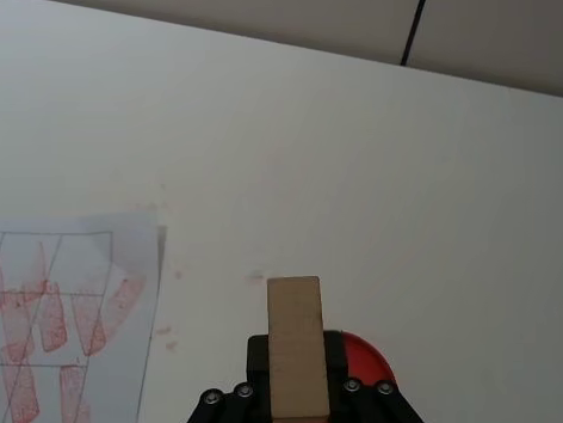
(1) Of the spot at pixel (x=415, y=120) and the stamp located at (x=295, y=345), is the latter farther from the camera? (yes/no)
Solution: no
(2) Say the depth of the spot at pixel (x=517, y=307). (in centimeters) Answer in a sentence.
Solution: In this image, the depth of the spot at pixel (x=517, y=307) is roughly 27.8 cm.
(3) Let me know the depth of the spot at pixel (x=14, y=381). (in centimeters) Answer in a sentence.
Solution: Measured from the camera, the spot at pixel (x=14, y=381) is 23.2 cm away.
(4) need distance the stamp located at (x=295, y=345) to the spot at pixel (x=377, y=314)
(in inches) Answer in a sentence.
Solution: The real-world distance between the stamp located at (x=295, y=345) and the spot at pixel (x=377, y=314) is approximately 5.0 in.
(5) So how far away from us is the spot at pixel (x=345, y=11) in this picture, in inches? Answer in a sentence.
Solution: Relative to the camera, the spot at pixel (x=345, y=11) sits at a depth of 15.4 in.
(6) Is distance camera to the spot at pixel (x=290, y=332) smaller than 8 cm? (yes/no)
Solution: no
